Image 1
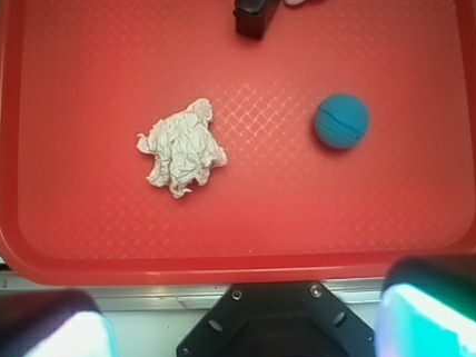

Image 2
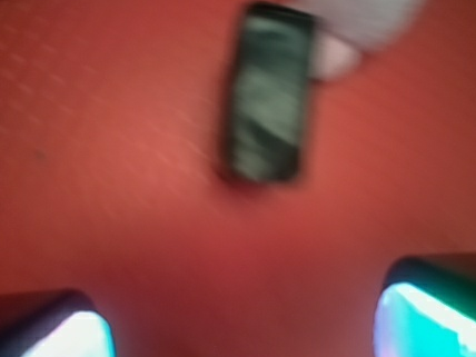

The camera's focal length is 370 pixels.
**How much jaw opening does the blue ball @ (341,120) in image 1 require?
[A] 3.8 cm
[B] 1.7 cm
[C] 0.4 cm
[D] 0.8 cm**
[A]

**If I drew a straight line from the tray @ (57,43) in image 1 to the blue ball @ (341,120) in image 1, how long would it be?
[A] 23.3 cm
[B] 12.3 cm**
[A]

